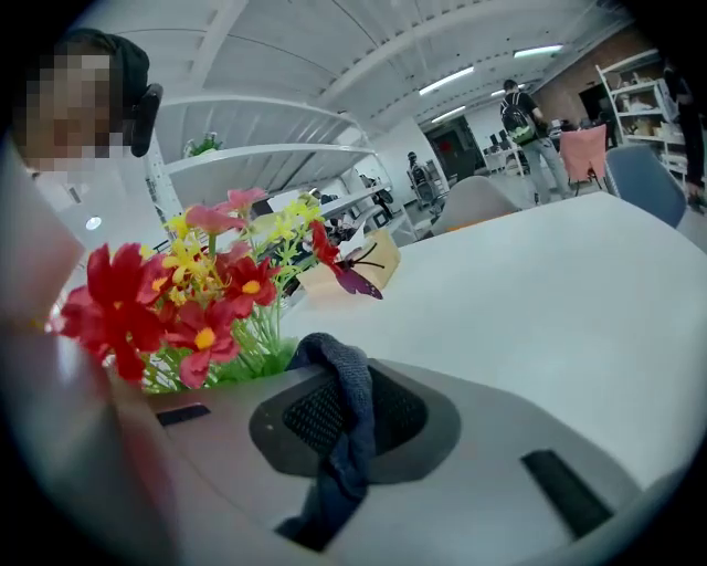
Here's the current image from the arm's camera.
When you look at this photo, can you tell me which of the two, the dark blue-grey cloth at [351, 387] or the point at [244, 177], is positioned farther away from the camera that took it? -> point at [244, 177]
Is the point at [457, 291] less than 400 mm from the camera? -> Yes
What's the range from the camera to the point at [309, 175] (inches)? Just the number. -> 54.6
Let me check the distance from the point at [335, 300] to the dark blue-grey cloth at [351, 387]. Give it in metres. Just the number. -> 0.283
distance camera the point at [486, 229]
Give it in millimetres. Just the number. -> 278
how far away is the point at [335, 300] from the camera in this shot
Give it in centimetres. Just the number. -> 36.1
